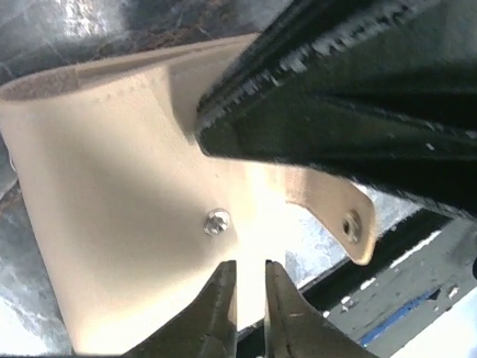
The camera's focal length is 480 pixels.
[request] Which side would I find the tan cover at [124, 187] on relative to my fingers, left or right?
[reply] left
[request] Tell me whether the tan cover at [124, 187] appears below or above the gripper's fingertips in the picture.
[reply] above
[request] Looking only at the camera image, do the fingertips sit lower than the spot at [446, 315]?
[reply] no
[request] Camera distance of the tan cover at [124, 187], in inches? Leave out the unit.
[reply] 4.6
